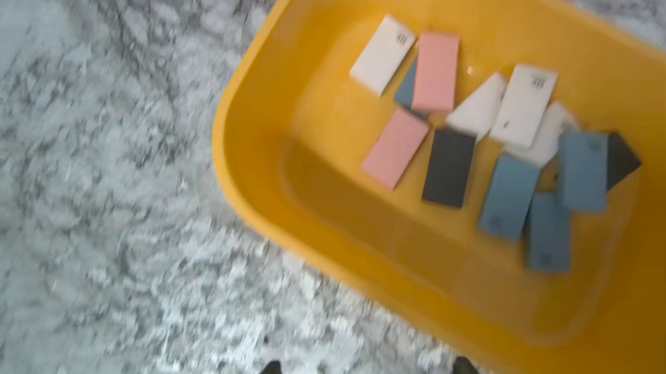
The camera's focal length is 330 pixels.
Would a coin placed midway between the blue-grey eraser at (513, 183) and the white eraser at (375, 67) be on the left of the white eraser at (375, 67) in the photo?
Options: no | yes
Answer: no
If the image is rotated 180 degrees, which side of the pink rectangular rubber eraser at (404, 132) does the blue-grey eraser at (513, 183) end up on: right or left?
Options: right | left
Answer: left
